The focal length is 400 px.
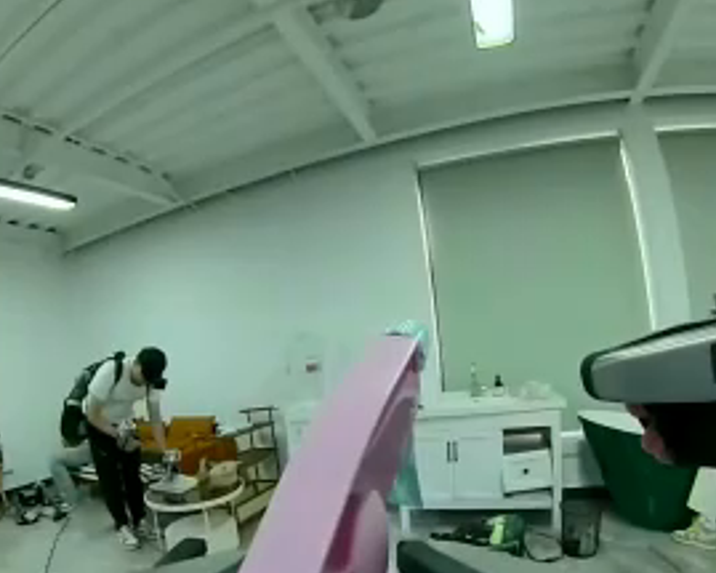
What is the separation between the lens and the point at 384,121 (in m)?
2.69

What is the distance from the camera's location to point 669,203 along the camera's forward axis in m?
2.33

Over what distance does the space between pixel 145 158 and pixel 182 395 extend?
196.5 cm

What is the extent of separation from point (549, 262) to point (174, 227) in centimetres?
305.6

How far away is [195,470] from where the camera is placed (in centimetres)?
235.1

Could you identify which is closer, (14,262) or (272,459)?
(272,459)

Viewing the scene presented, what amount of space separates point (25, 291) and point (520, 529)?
4.58m

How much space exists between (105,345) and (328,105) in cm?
304.4

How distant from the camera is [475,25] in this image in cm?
156.7

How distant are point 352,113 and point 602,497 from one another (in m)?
2.82

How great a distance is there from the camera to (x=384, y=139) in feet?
8.97

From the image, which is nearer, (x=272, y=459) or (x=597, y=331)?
(x=597, y=331)

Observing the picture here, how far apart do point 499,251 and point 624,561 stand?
195.8 cm

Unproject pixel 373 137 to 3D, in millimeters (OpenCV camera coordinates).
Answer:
(113, -1005, 2692)

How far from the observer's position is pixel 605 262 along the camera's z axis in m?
2.49

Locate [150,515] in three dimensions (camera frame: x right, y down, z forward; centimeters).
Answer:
(-133.4, 144.2, 210.0)

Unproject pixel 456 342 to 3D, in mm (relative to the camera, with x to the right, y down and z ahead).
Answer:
(672, 369, 2682)

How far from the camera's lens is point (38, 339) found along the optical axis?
333.6 cm

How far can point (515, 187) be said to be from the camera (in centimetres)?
271.8

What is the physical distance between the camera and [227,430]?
3.00 m

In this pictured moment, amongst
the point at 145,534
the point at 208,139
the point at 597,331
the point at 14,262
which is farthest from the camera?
the point at 14,262

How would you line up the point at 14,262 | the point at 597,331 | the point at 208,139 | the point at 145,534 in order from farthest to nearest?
the point at 14,262, the point at 208,139, the point at 597,331, the point at 145,534

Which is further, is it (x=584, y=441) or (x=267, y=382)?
(x=267, y=382)
